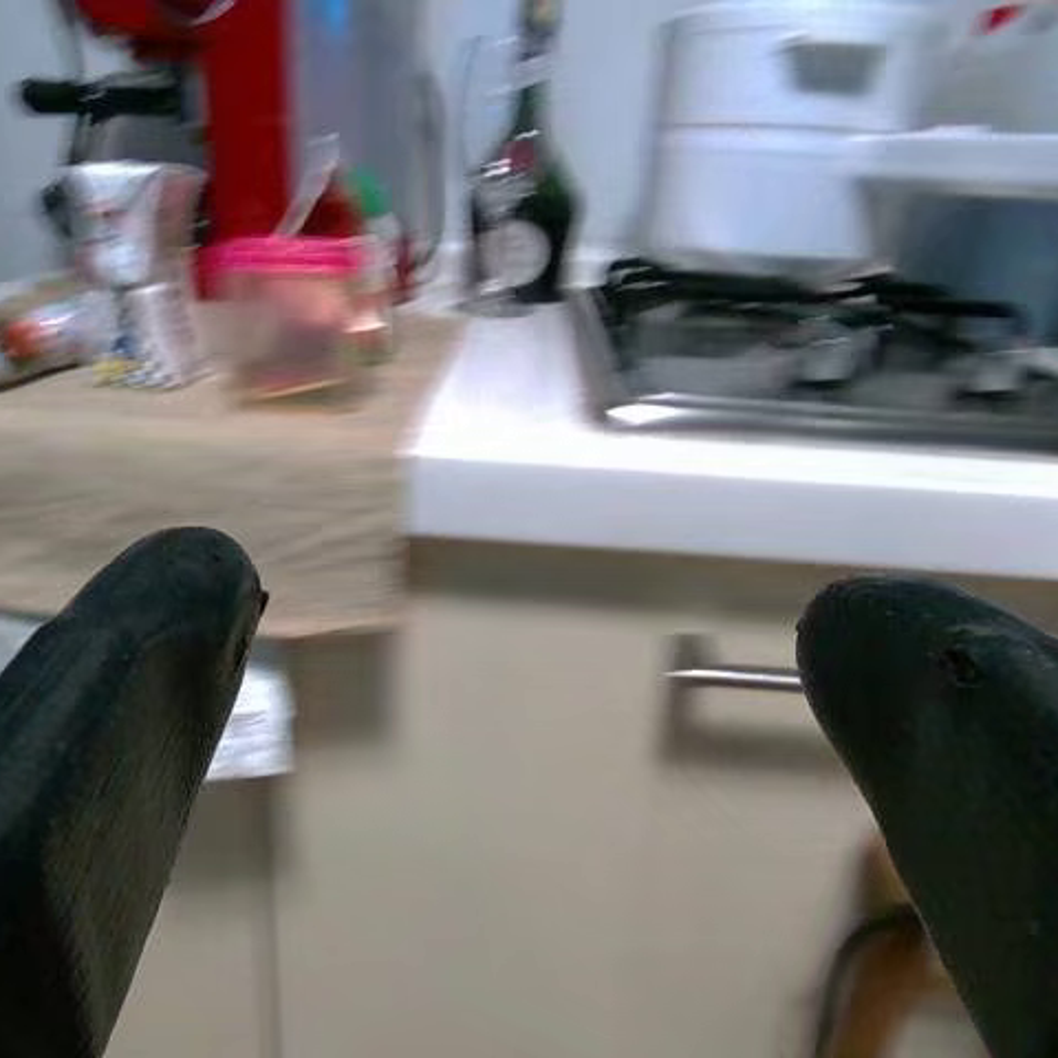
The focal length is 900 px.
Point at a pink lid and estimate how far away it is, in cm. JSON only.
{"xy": [274, 254], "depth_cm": 35.2}
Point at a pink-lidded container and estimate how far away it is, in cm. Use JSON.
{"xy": [289, 298], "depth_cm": 35.9}
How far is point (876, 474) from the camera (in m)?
0.342
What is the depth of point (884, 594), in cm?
8.9
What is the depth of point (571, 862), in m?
0.424
